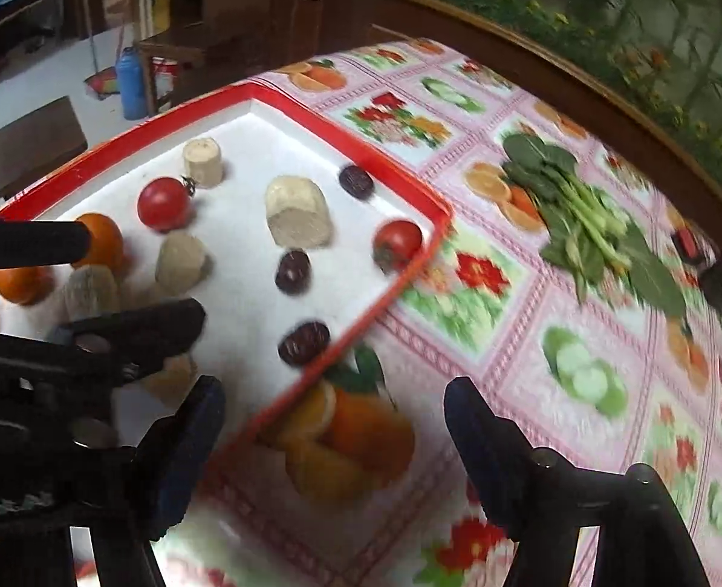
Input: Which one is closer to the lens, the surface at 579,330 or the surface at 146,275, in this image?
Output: the surface at 146,275
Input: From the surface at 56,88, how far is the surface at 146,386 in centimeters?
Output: 259.6 cm
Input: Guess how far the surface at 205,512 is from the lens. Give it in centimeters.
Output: 13.3 cm
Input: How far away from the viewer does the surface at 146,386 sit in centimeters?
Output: 15.2 cm
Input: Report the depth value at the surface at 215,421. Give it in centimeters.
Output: 9.6 cm
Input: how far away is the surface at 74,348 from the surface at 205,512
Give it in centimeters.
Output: 11.0 cm
